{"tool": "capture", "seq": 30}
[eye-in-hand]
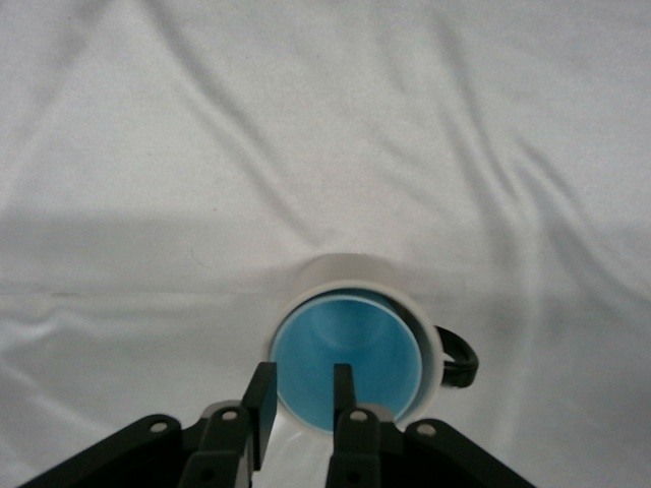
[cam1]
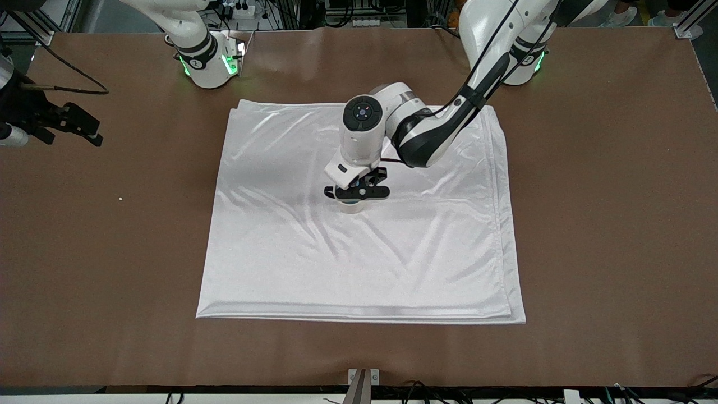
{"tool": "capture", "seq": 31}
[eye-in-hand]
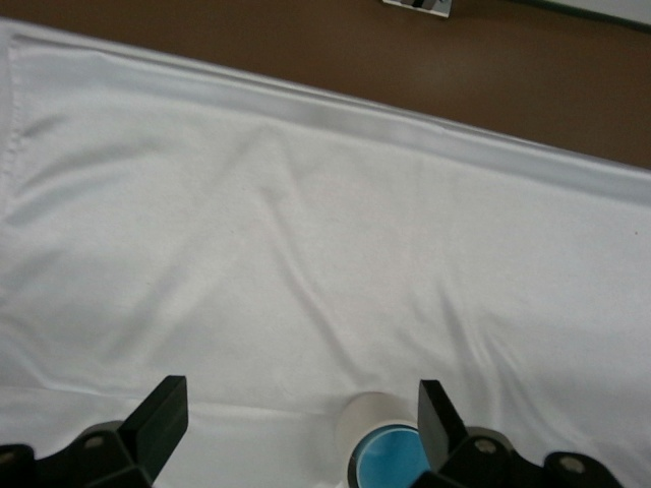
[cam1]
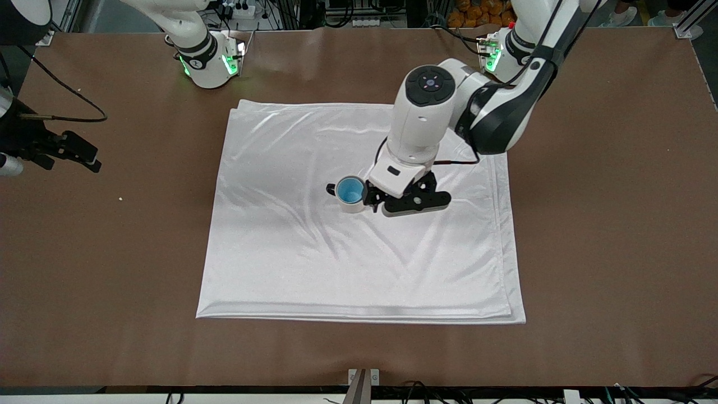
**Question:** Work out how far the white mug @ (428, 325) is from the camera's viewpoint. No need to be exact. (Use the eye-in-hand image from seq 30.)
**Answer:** ~9 inches

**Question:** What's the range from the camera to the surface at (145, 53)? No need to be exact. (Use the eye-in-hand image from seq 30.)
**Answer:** ~10 inches

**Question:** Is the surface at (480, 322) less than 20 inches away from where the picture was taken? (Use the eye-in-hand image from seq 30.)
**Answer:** yes

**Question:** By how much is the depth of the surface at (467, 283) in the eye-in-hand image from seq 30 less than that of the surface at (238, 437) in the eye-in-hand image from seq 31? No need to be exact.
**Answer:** 5 inches

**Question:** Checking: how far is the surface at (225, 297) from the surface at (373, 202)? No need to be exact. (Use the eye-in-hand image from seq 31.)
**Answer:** ~8 inches

